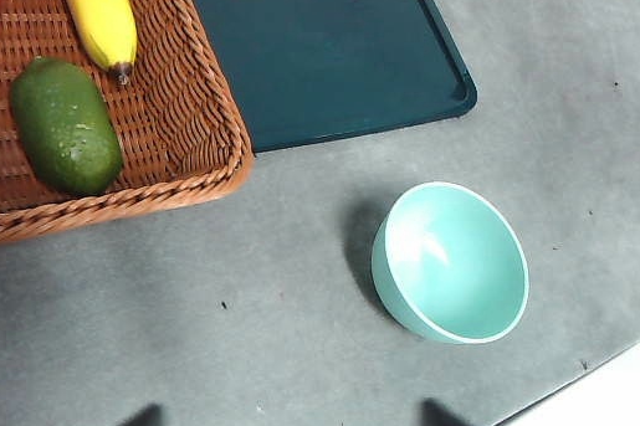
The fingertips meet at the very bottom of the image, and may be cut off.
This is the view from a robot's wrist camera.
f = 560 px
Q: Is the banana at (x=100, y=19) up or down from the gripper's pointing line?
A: up
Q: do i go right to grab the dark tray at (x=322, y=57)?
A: yes
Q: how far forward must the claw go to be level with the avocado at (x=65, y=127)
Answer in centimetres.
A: roughly 20.8 cm
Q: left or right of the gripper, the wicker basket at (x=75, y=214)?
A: left
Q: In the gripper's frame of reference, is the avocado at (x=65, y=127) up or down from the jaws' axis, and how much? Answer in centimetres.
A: up 4.2 cm
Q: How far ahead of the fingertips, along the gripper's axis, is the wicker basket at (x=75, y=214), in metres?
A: roughly 0.183 m
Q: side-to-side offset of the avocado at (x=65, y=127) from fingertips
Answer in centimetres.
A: left 12.3 cm
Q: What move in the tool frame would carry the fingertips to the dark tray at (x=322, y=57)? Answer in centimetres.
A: right 2.3 cm, up 8.1 cm and forward 40.8 cm
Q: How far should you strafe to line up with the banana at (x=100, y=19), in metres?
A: left 0.122 m
